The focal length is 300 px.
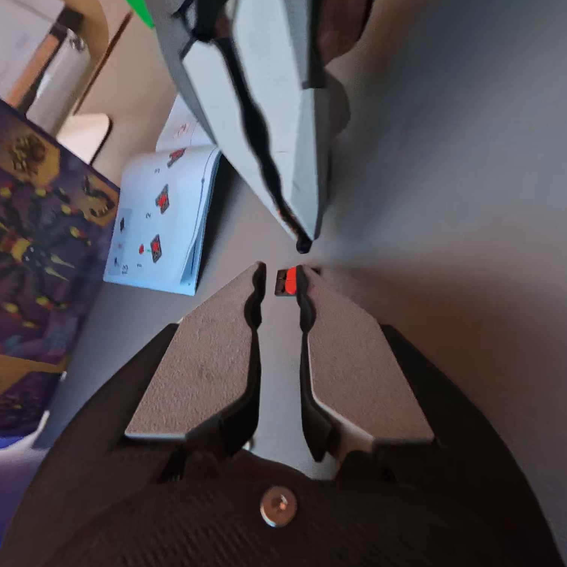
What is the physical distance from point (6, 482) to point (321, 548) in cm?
28.9

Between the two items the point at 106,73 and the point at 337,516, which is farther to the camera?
the point at 106,73

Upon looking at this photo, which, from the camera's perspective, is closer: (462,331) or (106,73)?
(462,331)

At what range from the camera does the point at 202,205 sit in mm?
210

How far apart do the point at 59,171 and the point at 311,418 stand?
0.248 m

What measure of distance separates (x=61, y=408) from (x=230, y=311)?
207 mm

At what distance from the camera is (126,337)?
8.65 inches

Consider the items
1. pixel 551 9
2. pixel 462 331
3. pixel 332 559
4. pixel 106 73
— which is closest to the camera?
pixel 332 559

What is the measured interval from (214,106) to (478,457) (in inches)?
6.48

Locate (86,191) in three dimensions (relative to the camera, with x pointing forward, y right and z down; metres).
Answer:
(0.235, -0.152, -0.071)

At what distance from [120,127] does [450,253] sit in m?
0.357

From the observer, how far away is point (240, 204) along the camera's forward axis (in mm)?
222

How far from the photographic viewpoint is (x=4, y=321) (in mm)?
196

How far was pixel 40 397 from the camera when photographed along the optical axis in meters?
0.218

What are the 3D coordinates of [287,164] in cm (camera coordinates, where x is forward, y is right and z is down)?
(13.5, 0.2, -5.2)

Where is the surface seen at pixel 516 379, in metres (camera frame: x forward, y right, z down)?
(0.122, 0.095, 0.039)

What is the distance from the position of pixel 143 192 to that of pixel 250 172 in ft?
0.437

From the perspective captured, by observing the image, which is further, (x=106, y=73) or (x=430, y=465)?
(x=106, y=73)

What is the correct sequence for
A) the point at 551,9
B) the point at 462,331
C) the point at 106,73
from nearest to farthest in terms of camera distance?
1. the point at 462,331
2. the point at 551,9
3. the point at 106,73

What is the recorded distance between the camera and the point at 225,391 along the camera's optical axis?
0.072 metres

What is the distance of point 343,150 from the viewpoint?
20.2 centimetres

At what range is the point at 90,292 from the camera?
0.245 metres

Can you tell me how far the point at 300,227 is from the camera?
0.157 metres
